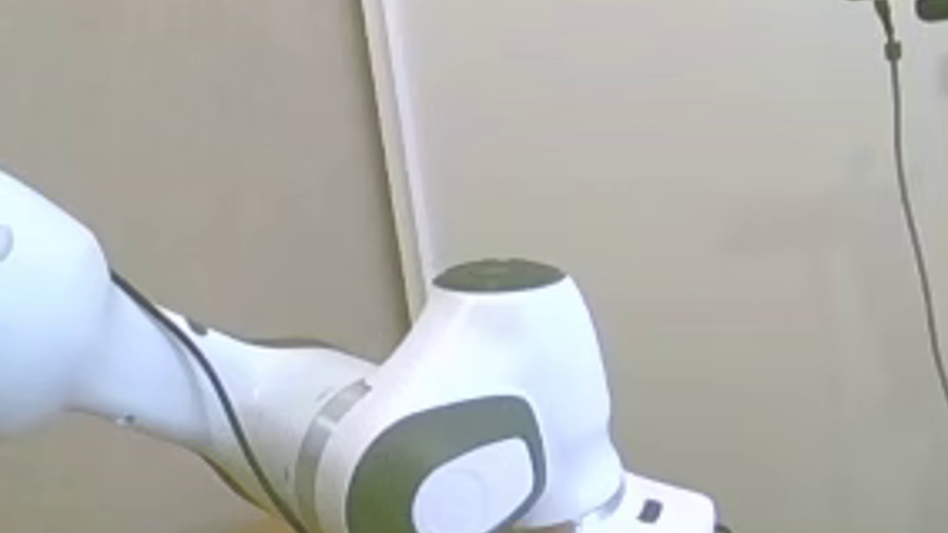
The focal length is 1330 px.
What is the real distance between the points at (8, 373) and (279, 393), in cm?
20.7
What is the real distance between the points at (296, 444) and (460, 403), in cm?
8.7
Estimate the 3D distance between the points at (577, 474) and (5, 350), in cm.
30.8
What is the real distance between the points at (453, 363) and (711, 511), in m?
0.180
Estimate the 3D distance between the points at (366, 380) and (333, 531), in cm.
7.5
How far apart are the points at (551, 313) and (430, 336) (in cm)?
6.1
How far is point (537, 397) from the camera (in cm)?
66.3
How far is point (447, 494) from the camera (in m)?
0.623
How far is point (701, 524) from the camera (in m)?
0.711
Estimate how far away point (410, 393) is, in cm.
63.1
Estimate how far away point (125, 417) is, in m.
0.651
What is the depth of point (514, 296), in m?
0.651
